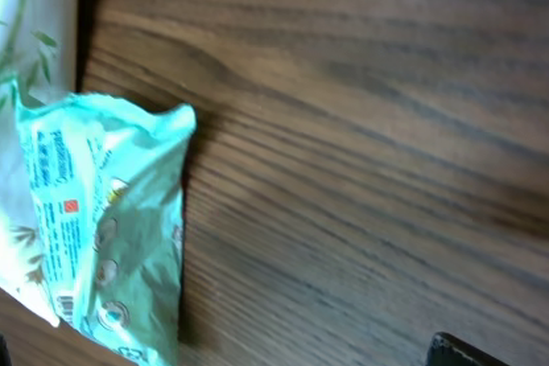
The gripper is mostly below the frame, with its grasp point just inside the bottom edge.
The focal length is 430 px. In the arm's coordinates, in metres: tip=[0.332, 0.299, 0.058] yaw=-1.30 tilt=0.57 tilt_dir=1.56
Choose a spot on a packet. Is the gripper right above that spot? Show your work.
Packet: pixel (103, 148)
Going straight down, the gripper lands at: (316, 255)
Error right in the picture ≈ -0.064 m
Error up in the picture ≈ 0.036 m
Picture right, in the arm's axes = (cos(yaw), sin(yaw)) = (cos(-1.30), sin(-1.30)) = (0.267, -0.964)
Picture up, in the arm's axes = (-sin(yaw), cos(yaw)) = (0.964, 0.267)
Move = error right · picture right + error up · picture up = -0.064 · (0.267, -0.964) + 0.036 · (0.964, 0.267) = (0.018, 0.071) m
Goal = tip + move = (0.332, 0.299) + (0.018, 0.071) = (0.350, 0.370) m
Length of the move = √(0.018² + 0.071²) = 0.073 m
Lined up (within 0.02 m)? 0.073 ≥ 0.02, so no
